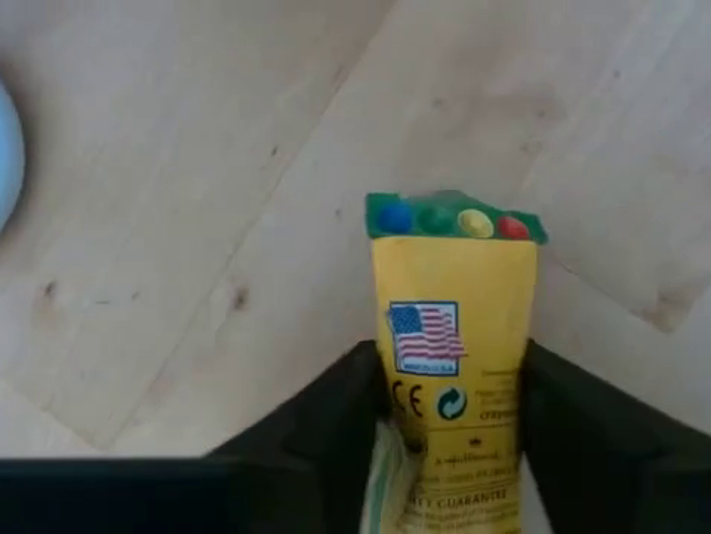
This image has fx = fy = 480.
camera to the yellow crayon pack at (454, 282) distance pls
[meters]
0.078 m
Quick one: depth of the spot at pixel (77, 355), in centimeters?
12.2 cm
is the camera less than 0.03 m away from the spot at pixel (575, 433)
no
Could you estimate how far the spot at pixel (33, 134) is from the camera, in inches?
4.9 in
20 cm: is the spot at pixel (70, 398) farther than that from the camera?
no
